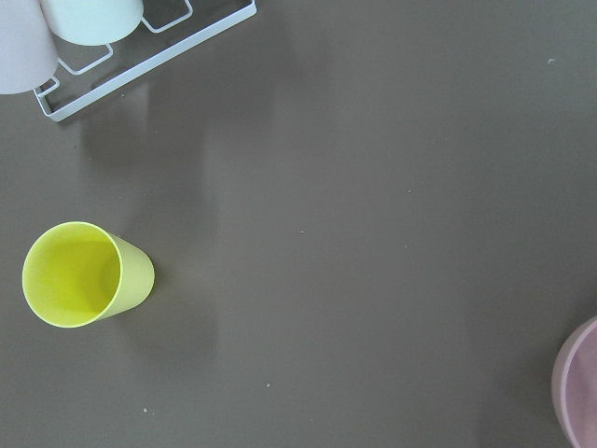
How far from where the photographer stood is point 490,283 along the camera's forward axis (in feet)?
1.19

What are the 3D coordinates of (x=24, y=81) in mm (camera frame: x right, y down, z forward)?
(-201, -106, 316)

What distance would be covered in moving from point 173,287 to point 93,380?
0.11 metres

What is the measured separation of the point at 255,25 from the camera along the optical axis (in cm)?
41.7

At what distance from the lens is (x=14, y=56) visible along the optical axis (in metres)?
0.30

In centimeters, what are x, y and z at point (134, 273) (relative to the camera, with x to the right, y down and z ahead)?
(-12.7, 3.6, 33.6)

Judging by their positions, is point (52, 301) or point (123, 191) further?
point (123, 191)

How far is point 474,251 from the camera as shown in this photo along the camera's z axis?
368 mm

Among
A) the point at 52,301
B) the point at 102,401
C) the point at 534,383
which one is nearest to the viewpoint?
the point at 52,301

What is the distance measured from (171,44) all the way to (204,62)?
0.04 meters

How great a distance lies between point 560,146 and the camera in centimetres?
37.6

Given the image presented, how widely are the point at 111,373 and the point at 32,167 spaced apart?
0.21 m

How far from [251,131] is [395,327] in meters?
0.22

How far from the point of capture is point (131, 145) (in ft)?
1.34

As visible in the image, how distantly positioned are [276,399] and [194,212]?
0.18m

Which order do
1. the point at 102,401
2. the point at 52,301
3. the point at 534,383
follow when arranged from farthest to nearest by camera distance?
the point at 102,401, the point at 534,383, the point at 52,301

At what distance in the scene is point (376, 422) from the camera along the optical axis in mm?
353

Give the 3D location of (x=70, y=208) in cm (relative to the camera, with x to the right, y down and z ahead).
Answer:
(-21.2, -1.7, 40.3)

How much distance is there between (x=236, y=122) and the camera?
1.322 ft

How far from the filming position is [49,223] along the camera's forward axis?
1.321ft

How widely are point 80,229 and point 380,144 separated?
0.838 ft

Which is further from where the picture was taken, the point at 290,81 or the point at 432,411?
the point at 290,81
